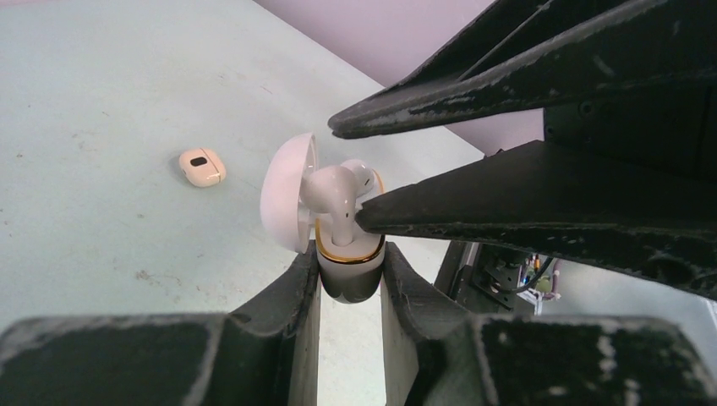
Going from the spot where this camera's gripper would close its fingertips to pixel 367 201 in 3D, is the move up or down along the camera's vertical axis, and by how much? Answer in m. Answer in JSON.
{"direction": "up", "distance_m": 0.018}

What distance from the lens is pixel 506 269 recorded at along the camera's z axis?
21.25 inches

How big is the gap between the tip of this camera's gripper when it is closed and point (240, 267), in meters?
0.278

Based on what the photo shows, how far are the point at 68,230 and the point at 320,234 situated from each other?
358mm

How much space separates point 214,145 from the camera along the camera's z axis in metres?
0.488

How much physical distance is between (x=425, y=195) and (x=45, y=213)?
15.84 inches

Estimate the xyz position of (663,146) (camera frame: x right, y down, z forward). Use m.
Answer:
(0.081, -0.015, 0.097)

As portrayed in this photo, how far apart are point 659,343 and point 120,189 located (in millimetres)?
463

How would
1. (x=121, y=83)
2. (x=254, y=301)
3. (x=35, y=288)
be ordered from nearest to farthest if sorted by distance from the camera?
(x=254, y=301), (x=35, y=288), (x=121, y=83)

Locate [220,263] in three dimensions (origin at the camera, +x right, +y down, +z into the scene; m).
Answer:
(-0.150, 0.063, 0.386)

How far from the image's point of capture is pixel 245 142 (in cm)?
51.4

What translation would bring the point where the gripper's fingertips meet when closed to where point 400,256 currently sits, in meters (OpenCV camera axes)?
(0.016, 0.000, -0.028)

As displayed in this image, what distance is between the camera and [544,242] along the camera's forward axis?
9.4cm

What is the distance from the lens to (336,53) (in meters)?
0.837

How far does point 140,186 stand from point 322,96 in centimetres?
36.4

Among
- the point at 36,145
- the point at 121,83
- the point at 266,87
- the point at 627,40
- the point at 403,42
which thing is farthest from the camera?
the point at 403,42

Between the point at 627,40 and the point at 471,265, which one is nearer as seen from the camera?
the point at 627,40

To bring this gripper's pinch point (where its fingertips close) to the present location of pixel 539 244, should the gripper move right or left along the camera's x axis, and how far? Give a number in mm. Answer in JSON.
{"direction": "right", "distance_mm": 49}

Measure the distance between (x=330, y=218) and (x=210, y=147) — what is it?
0.423m

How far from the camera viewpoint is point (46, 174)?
37.1 centimetres

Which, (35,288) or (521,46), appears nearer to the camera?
(521,46)

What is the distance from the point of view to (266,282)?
1.288 ft

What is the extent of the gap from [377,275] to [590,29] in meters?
0.085

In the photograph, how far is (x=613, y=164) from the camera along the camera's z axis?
0.328 feet

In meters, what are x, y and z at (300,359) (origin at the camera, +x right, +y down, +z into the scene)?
(-0.013, 0.033, 0.076)

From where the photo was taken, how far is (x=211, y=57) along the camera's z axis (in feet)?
2.006

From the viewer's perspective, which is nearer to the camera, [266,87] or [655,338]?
[655,338]
